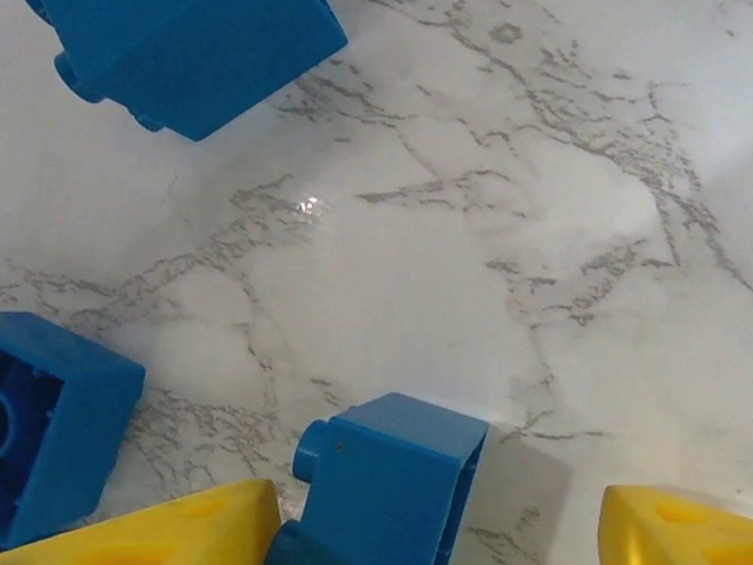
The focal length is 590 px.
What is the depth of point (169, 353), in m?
0.12
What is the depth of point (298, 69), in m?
0.12
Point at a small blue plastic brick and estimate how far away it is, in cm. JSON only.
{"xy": [184, 24], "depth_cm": 9.2}
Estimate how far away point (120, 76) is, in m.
0.10
